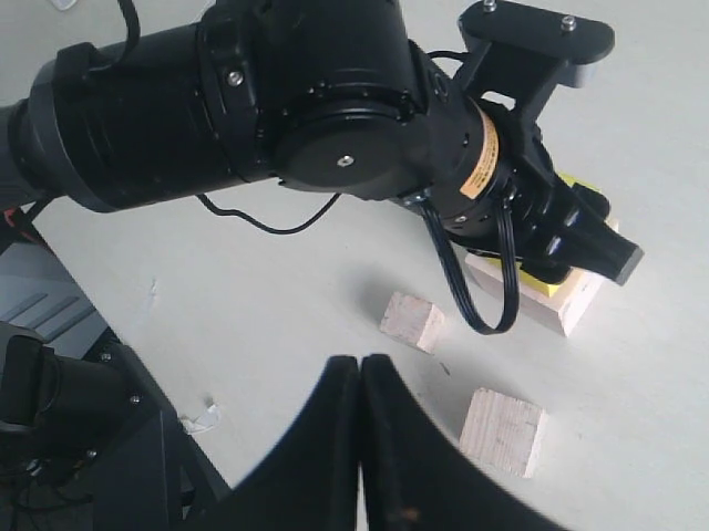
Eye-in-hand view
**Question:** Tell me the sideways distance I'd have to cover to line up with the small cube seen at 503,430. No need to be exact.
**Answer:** Right by 111 millimeters

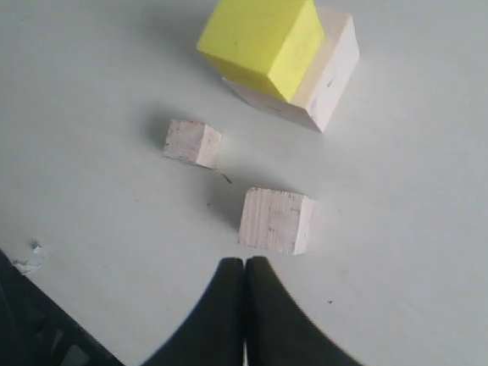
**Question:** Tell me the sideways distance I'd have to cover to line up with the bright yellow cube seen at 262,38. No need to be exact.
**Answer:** Right by 16 millimeters

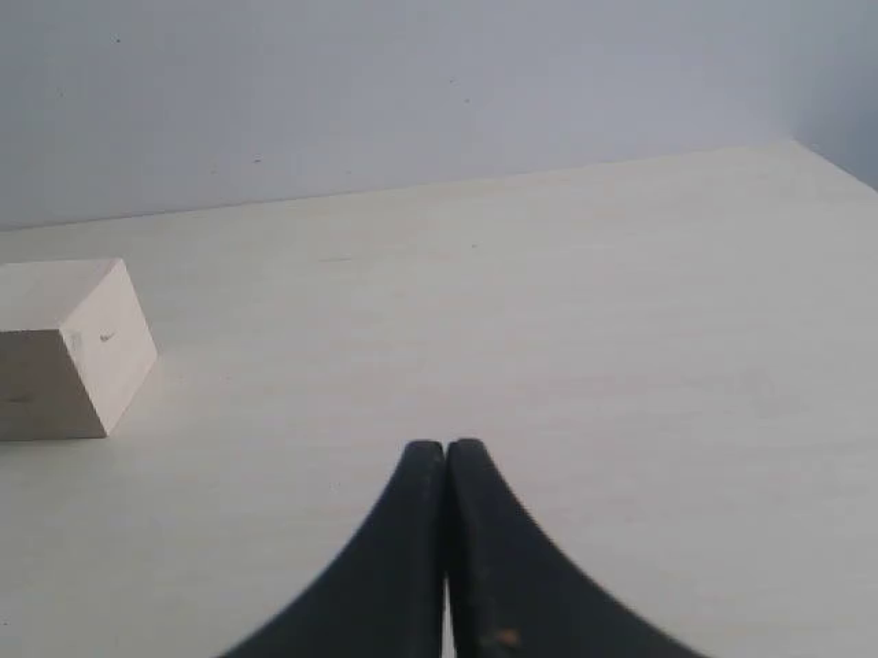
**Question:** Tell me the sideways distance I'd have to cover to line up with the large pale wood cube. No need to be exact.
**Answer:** Left by 203 millimeters

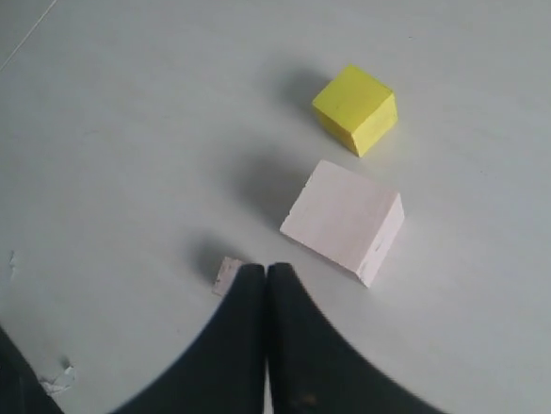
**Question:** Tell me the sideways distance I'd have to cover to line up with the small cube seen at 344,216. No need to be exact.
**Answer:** Right by 76 millimeters

